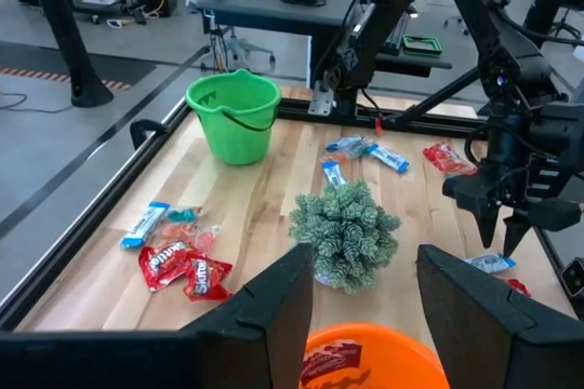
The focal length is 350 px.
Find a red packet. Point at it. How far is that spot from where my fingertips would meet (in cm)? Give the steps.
Where the fingertips would meet: pixel (367, 259), depth ≈ 11.0 cm
Red packet: pixel (208, 270), depth ≈ 46.5 cm
Ahead = object depth − fingertip depth = 46.5 − 11.0 = 35.5 cm
Right of the fingertips ≈ -17.9 cm
Down from the fingertips ≈ 7.8 cm
Distance = √(ahead² + right² + down²) = √(35.5² + (-17.9)² + 7.8²) = 40.5 cm
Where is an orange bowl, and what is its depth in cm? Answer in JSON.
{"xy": [361, 356], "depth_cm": 32.5}
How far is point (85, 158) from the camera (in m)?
2.01
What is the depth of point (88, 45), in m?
3.17
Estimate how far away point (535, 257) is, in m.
0.57
